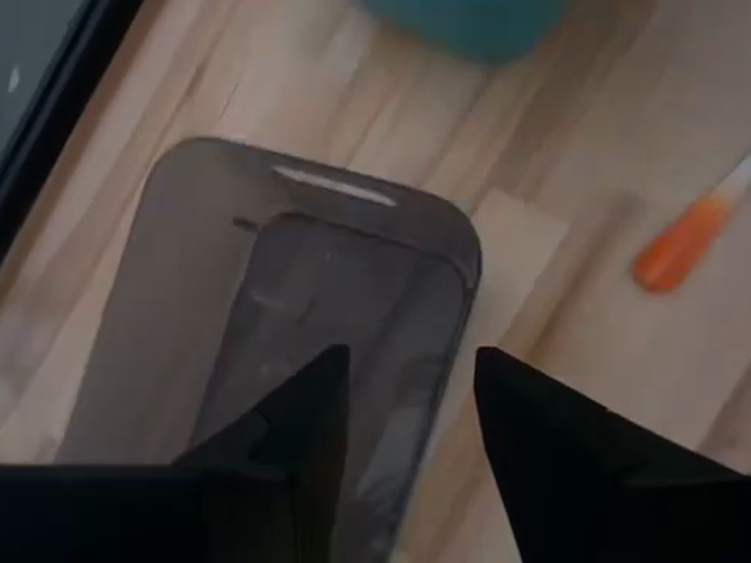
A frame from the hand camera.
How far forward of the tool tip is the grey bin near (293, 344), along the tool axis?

~14.5 cm

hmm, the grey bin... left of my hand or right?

Left

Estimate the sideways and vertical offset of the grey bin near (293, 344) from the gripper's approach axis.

5.3 cm left / 6.5 cm down

